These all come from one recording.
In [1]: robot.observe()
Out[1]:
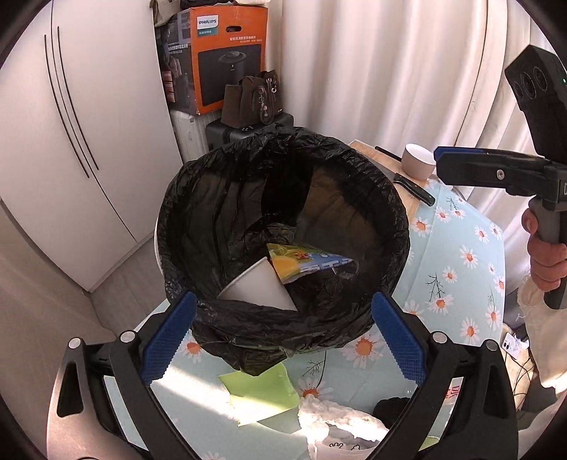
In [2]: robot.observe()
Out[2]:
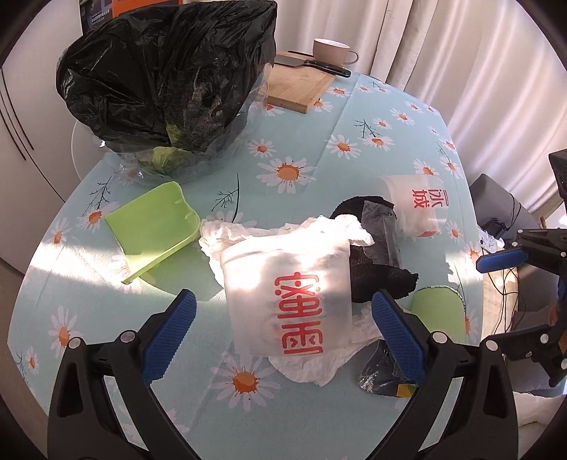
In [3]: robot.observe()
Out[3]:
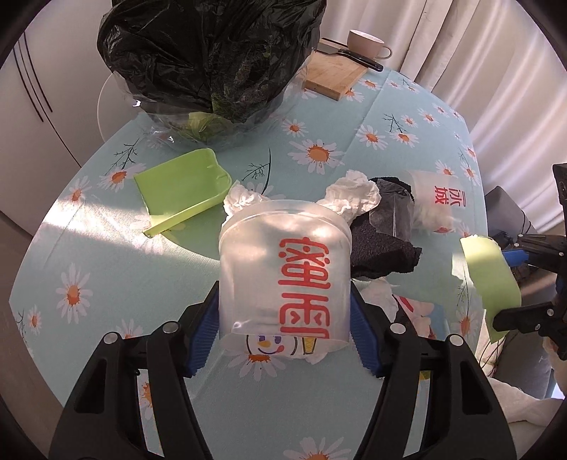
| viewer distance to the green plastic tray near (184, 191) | 19.0 centimeters. |
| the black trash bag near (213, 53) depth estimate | 11.0 centimeters. |
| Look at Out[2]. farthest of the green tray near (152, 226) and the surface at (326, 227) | The green tray near (152, 226). |
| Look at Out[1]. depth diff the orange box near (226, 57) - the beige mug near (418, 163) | 26.5 centimeters. |
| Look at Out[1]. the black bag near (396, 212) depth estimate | 19.1 centimeters. |
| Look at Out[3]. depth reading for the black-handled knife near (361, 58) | 38.0 centimeters. |
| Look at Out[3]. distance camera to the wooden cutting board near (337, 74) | 33.7 centimeters. |
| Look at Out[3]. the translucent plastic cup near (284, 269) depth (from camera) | 7.9 centimeters. |
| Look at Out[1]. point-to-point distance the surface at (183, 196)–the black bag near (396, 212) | 22.2 centimeters. |
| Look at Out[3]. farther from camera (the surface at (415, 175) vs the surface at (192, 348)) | The surface at (415, 175). |
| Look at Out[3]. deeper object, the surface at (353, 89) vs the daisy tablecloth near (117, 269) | The surface at (353, 89). |
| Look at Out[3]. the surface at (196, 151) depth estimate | 19.1 centimeters. |
